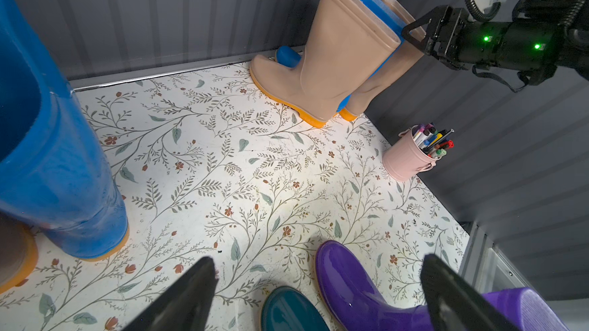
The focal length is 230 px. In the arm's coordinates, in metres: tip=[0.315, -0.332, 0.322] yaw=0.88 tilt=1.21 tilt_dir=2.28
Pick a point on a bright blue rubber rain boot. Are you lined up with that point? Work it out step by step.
Bright blue rubber rain boot: at (57, 191)
Where the gripper would land if it went straight down: (224, 317)
Gap right in the picture ≈ -0.138 m
Gap up in the picture ≈ 0.043 m
Picture right, in the arm's axes = (cos(yaw), sin(yaw)) = (cos(0.88), sin(0.88)) = (0.637, 0.771)
Picture up, in the arm's axes = (-sin(yaw), cos(yaw)) = (-0.771, 0.637)
Move = gap right · picture right + gap up · picture up = -0.138 · (0.637, 0.771) + 0.043 · (-0.771, 0.637) = (-0.121, -0.079) m
Goal = tip + move = (0.315, -0.332) + (-0.121, -0.079) = (0.194, -0.411) m
Length of the move = √((-0.121)² + (-0.079)²) = 0.145 m
Lined up (within 0.02 m)? 0.145 ≥ 0.02, so no
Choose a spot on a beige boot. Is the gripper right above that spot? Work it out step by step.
Beige boot: at (353, 41)
Where the gripper would land if it went straight down: (224, 317)
Gap right in the picture ≈ 0.105 m
Gap up in the picture ≈ 0.371 m
Picture right, in the arm's axes = (cos(yaw), sin(yaw)) = (cos(0.88), sin(0.88)) = (0.637, 0.771)
Picture up, in the arm's axes = (-sin(yaw), cos(yaw)) = (-0.771, 0.637)
Move = gap right · picture right + gap up · picture up = 0.105 · (0.637, 0.771) + 0.371 · (-0.771, 0.637) = (-0.219, 0.317) m
Goal = tip + move = (0.315, -0.332) + (-0.219, 0.317) = (0.096, -0.015) m
Length of the move = √((-0.219)² + 0.317²) = 0.385 m
Lined up (within 0.02 m)? 0.385 ≥ 0.02, so no
